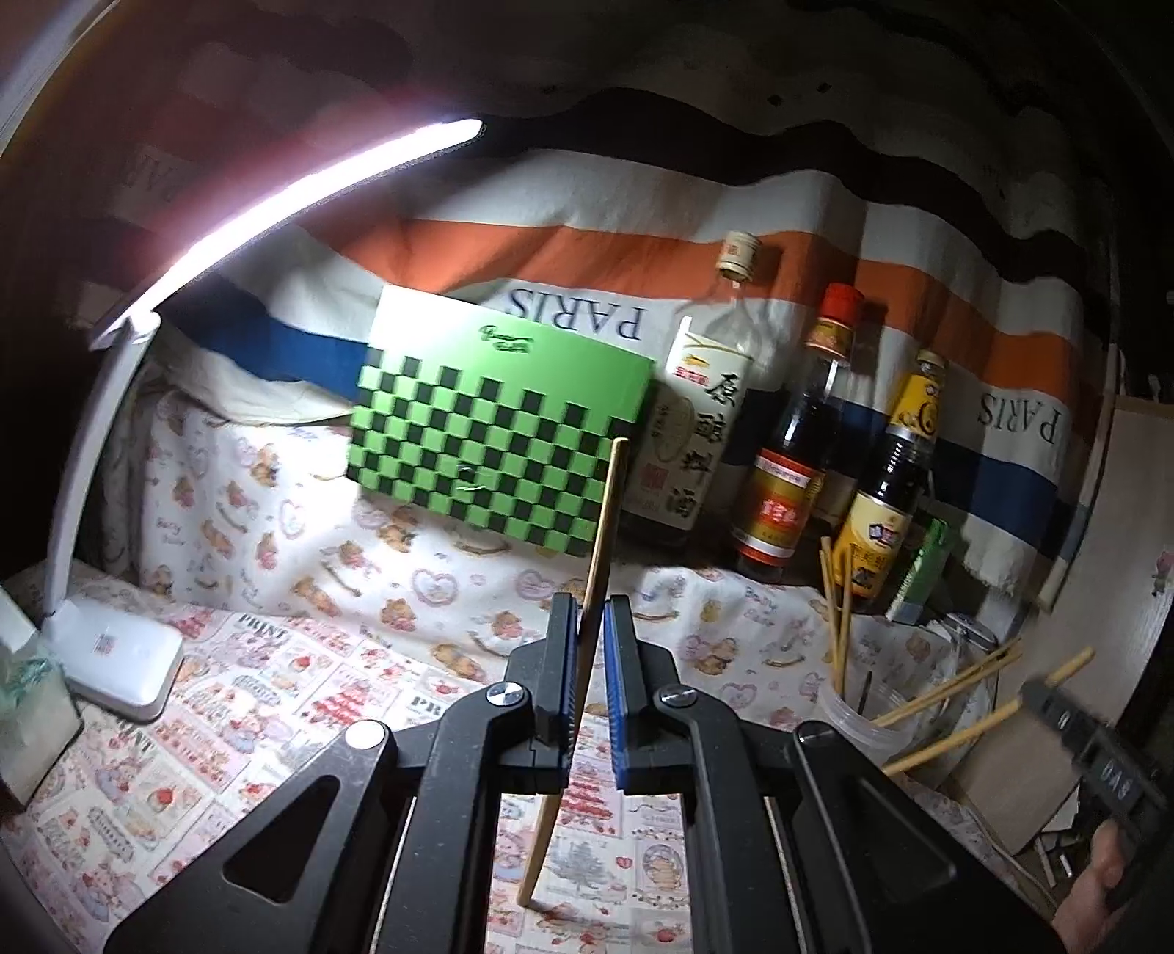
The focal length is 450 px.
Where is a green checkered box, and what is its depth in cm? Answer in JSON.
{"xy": [499, 434], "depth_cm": 26.7}
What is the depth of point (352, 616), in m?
0.326
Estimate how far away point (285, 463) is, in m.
0.298
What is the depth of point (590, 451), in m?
0.269
